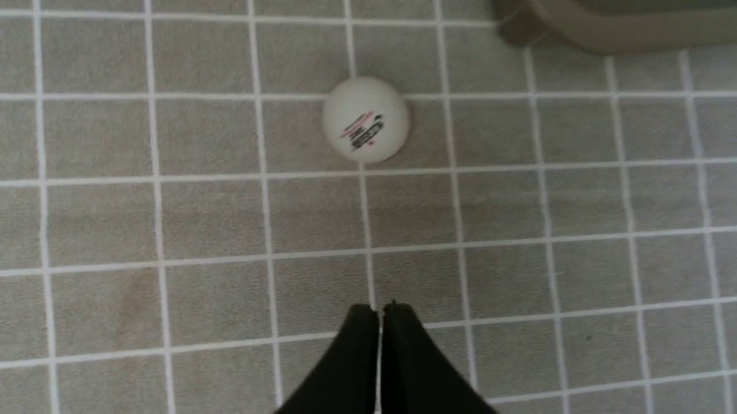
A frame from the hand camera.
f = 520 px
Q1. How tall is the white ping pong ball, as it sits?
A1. around 1.5 inches

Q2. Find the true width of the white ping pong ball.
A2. around 1.5 inches

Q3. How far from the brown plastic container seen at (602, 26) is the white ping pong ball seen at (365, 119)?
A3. around 3.8 inches

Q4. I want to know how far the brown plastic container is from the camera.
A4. around 7.5 inches

